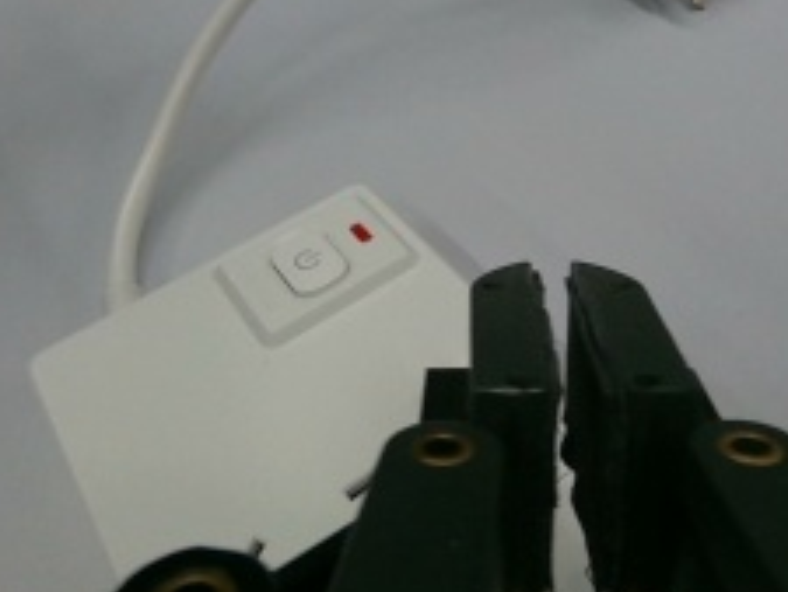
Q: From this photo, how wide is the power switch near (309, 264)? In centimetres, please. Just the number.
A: 1.2
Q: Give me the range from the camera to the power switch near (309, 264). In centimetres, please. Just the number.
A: 16.6
